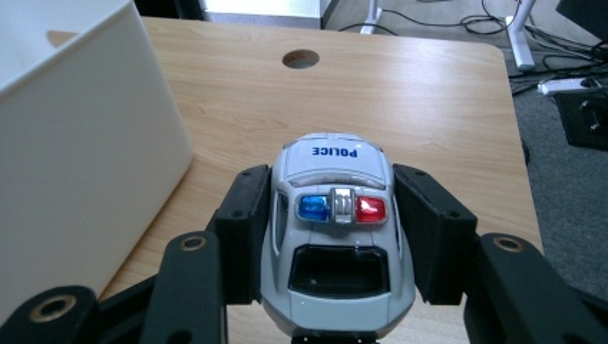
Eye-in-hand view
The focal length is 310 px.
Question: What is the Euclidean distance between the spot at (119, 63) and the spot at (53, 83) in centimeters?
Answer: roughly 4.4cm

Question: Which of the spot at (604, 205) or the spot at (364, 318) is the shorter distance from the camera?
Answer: the spot at (364, 318)

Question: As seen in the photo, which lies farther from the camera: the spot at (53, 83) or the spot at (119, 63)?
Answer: the spot at (119, 63)

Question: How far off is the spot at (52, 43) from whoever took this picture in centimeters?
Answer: roughly 26.3cm

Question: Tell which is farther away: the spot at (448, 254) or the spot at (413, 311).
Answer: the spot at (413, 311)

